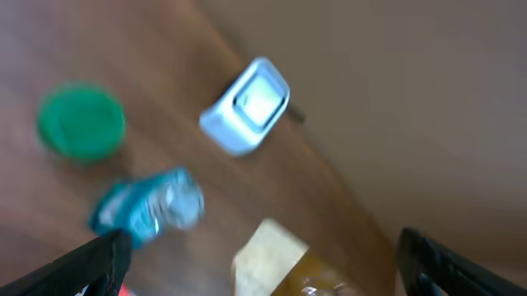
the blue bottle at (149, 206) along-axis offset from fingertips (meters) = 0.095
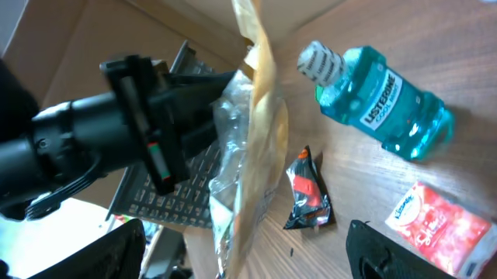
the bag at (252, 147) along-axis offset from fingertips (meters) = 0.049
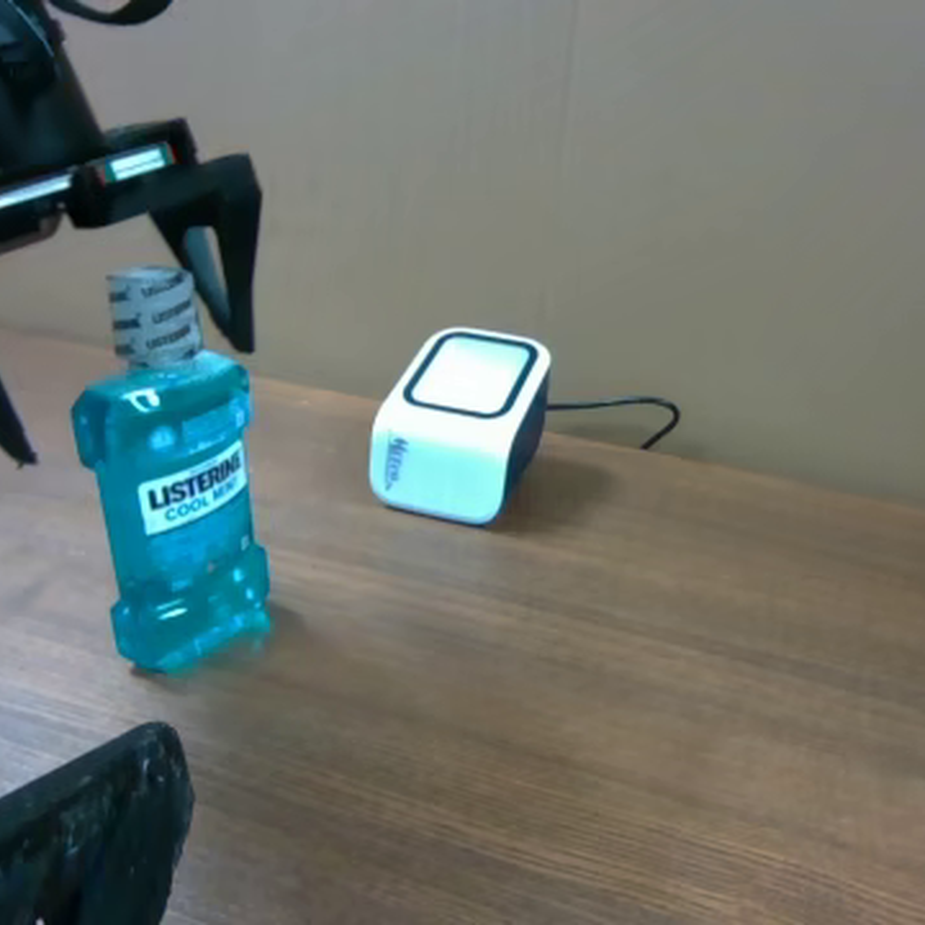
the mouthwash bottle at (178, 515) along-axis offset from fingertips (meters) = 0.235
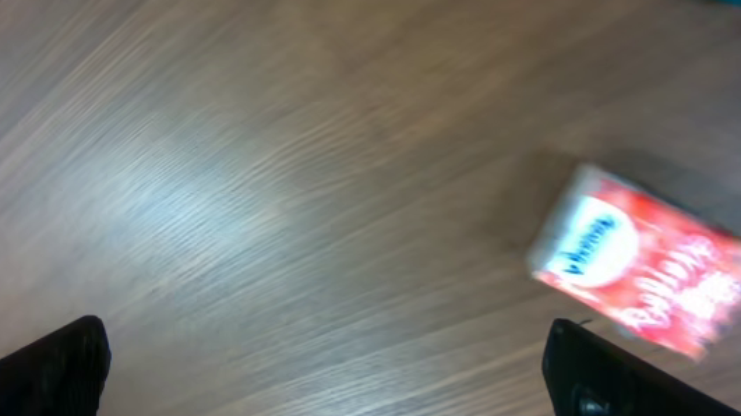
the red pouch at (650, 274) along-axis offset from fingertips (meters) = 0.072
